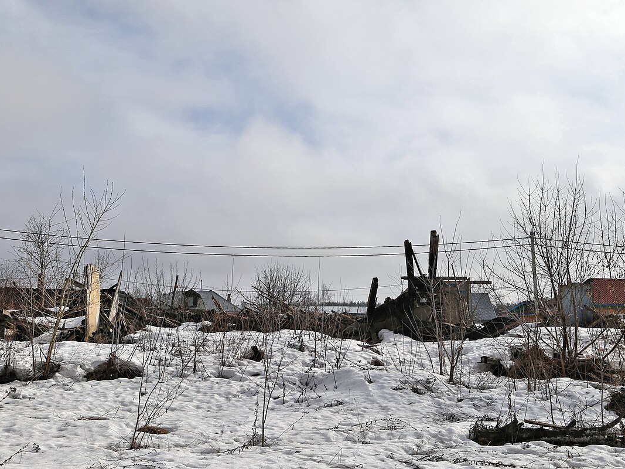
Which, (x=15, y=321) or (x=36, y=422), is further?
(x=15, y=321)

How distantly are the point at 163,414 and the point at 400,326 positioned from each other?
31.1ft

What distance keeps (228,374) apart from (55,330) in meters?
3.81

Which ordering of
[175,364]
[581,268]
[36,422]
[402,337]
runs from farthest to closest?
[402,337] > [175,364] > [581,268] > [36,422]

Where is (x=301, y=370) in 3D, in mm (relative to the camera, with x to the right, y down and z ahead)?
(-257, 3171, 11583)

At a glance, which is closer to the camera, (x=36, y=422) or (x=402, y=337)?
(x=36, y=422)

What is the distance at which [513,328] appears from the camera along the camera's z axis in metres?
14.2

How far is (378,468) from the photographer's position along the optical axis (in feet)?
16.8

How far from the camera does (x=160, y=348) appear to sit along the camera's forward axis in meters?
12.8

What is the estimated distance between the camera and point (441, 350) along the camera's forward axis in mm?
12382

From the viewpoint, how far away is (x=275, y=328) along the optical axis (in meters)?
15.5

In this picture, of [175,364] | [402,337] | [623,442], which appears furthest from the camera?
[402,337]

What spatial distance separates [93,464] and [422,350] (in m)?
10.5

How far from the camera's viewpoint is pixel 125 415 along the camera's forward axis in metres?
8.06

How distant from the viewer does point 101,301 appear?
48.6ft

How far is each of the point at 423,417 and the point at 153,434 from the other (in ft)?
13.7

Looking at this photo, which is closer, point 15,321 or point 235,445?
point 235,445

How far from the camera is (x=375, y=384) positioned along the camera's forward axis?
10177 mm

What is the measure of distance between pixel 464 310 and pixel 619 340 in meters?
3.51

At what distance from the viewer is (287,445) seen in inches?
248

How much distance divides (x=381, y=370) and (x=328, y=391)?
5.47 feet

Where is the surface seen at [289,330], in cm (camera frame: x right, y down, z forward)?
(-70, 295, 1521)

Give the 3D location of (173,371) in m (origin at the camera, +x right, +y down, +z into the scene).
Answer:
(-3.22, 3.18, 11.54)
